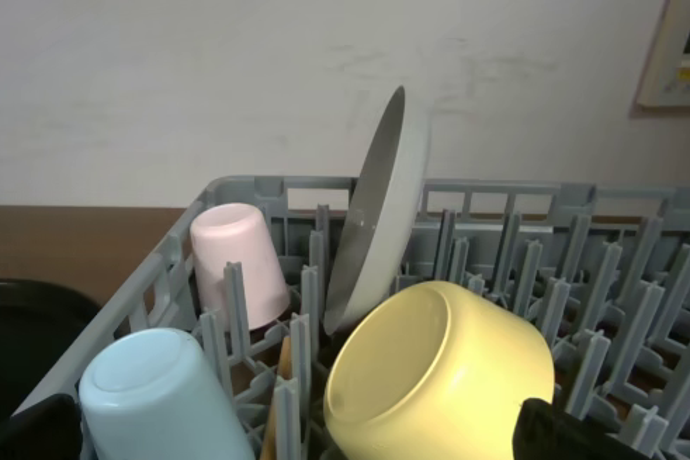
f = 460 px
forward gap from fingertips along the tool axis to the blue cup located at (166, 414) - 73mm
TCP lateral offset to the blue cup located at (166, 414) - Left 55mm
